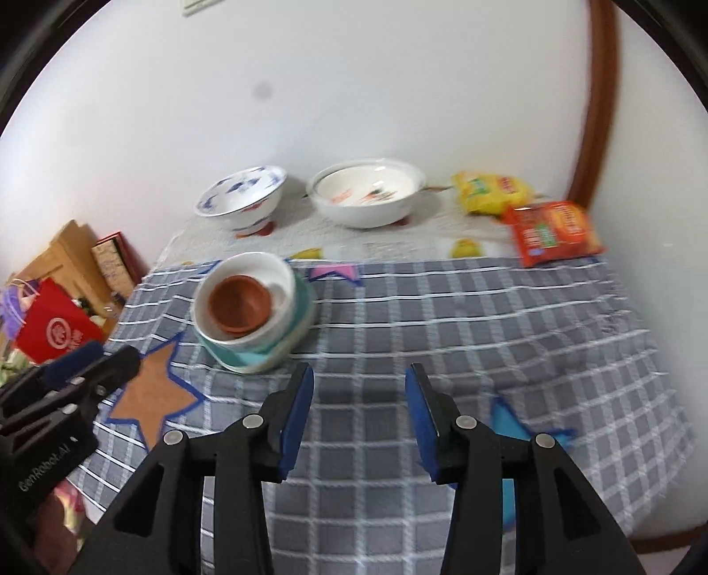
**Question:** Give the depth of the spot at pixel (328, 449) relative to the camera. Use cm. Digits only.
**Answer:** 23.7

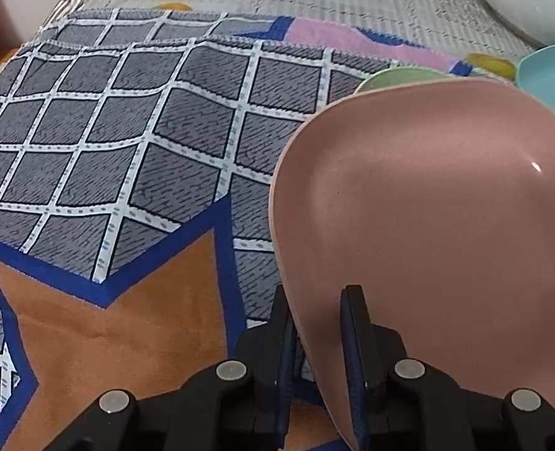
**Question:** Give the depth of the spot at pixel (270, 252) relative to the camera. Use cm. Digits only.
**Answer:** 16.5

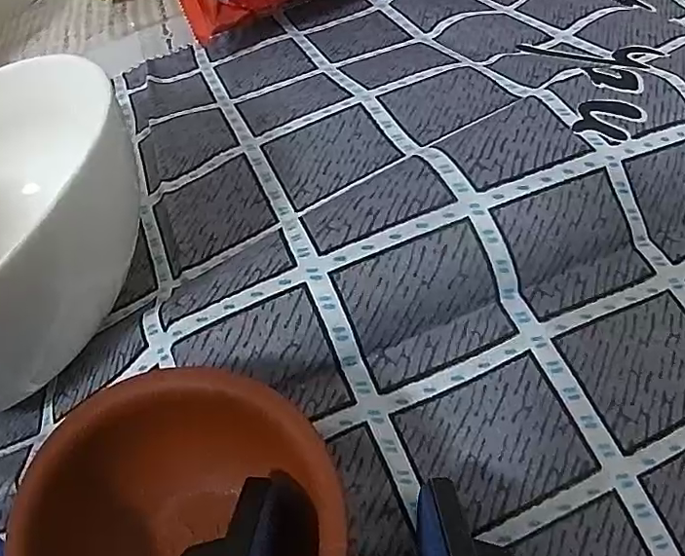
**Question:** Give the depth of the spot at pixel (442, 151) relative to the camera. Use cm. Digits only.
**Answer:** 16.3

